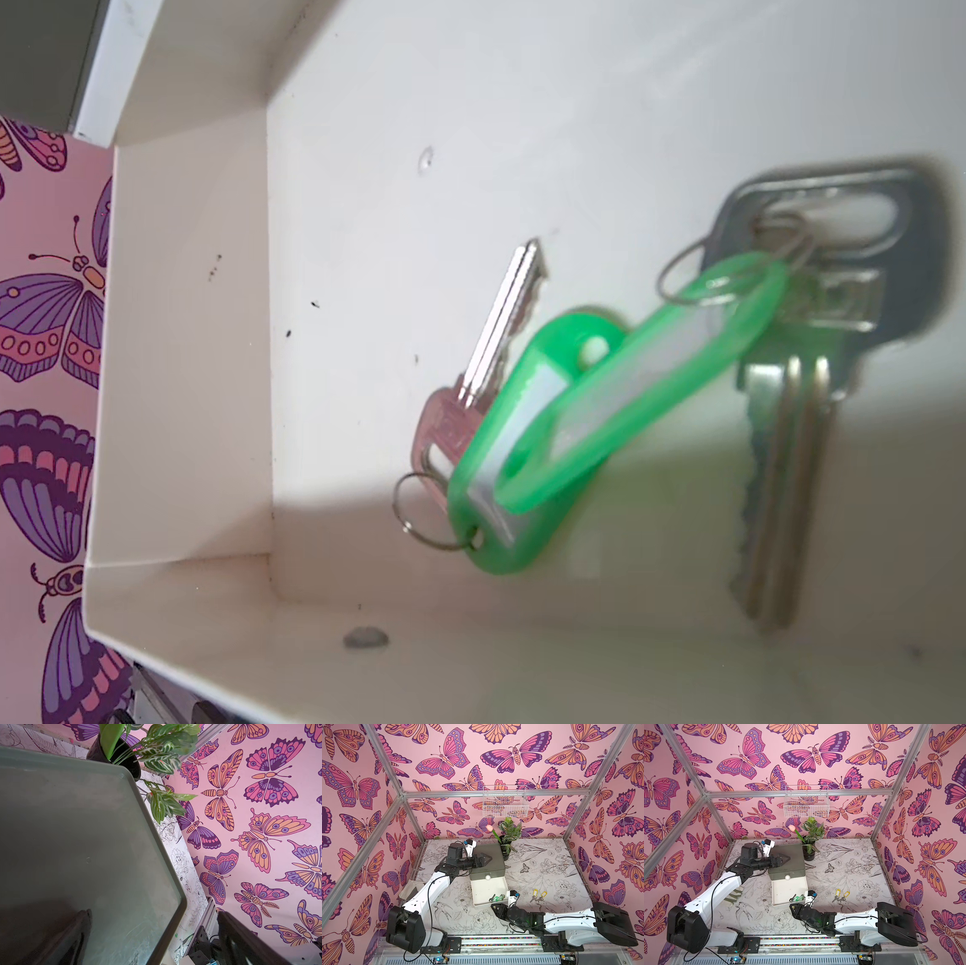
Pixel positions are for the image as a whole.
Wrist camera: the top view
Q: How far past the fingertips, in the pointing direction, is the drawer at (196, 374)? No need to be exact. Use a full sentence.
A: The approach depth from the fingertips to the drawer at (196, 374) is about 10 cm.
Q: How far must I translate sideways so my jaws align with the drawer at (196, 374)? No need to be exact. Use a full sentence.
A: I need to move sideways to line up with the drawer at (196, 374), and the move is 7 cm left.
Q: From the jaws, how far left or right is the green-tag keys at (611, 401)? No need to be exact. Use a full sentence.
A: The TCP must translate sideways to align with the green-tag keys at (611, 401), by 3 cm right.
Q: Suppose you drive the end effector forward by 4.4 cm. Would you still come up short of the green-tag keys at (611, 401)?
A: No.
